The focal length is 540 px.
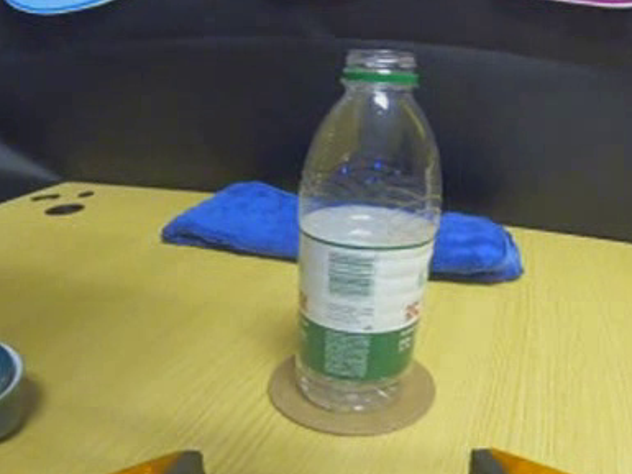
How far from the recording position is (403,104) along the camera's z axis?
0.217 meters

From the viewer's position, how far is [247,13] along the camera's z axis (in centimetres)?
58.7

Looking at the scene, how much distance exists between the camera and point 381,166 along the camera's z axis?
215 mm

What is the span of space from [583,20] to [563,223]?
273 mm

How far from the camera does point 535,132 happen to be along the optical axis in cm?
56.2

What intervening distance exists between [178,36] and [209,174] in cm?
21.2

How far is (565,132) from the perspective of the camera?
0.551 meters

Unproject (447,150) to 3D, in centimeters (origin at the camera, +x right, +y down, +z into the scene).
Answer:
(14.9, -11.6, 60.1)

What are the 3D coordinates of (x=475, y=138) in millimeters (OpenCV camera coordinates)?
(178, -131, 586)

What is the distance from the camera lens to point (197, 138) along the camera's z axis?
2.244 feet

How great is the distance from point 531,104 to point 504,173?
0.097m

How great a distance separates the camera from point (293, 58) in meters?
0.601

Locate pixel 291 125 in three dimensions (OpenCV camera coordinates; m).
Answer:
(-0.029, -0.155, 0.642)

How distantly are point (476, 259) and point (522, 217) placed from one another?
21.8 centimetres

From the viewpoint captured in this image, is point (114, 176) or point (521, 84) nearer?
point (521, 84)

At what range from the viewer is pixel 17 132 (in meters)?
0.740

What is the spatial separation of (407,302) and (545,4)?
452 millimetres

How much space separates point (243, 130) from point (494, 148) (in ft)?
0.990

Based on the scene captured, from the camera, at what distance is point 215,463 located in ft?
0.759
